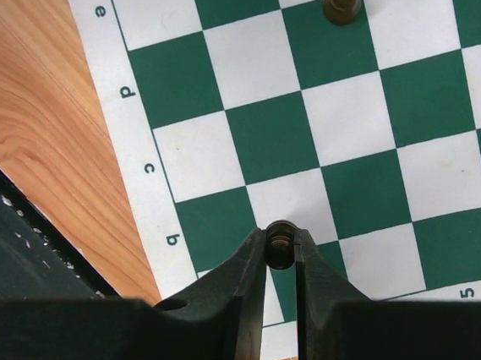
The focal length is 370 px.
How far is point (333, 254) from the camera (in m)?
0.182
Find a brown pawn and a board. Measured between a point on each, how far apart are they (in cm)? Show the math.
Brown pawn: pixel (337, 14), depth ≈ 15.6 cm
Board: pixel (434, 129), depth ≈ 17.1 cm
Difference across the image ≈ 6.7 cm
Depth difference = 17.1 − 15.6 = 1.5 cm
Straight-line distance = √(difference across the image² + depth difference²) = √(6.7² + 1.5²) = 6.9 cm
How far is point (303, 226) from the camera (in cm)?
18.0
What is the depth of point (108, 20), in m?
0.167
